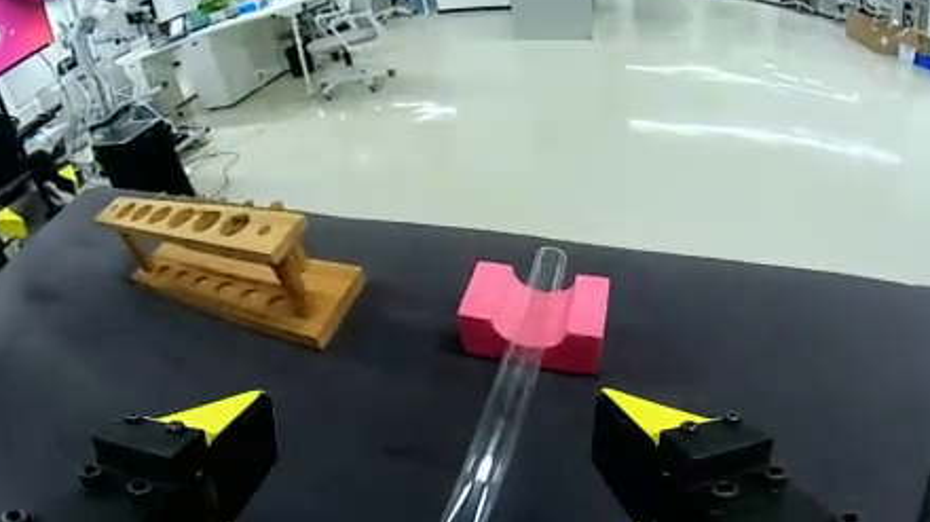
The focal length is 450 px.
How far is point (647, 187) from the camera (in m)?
1.740
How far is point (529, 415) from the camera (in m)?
0.224
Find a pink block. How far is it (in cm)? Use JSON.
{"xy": [569, 330], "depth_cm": 22.1}
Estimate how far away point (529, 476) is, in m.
0.196
